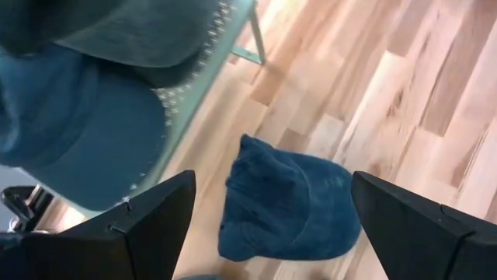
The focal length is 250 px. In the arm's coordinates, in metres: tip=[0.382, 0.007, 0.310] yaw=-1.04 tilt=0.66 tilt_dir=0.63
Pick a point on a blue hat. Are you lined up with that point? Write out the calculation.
Blue hat: pixel (291, 204)
Going straight down, the gripper lands at: (273, 210)
Offset right in the picture: about 0.026 m
Offset up in the picture: about 0.008 m
Picture right, in the arm's axes = (cos(yaw), sin(yaw)) = (cos(-1.04), sin(-1.04)) = (0.506, -0.862)
Picture up, in the arm's axes = (-sin(yaw), cos(yaw)) = (0.862, 0.506)
Move = offset right * picture right + offset up * picture up = 0.026 * (0.506, -0.862) + 0.008 * (0.862, 0.506) = (0.020, -0.018) m
Target = tip + move = (0.382, 0.007) + (0.020, -0.018) = (0.402, -0.011) m
Length of the move = sqrt(0.020^2 + (-0.018)^2) = 0.027 m
Lined up (within 0.02 m)? 0.027 >= 0.02, so no
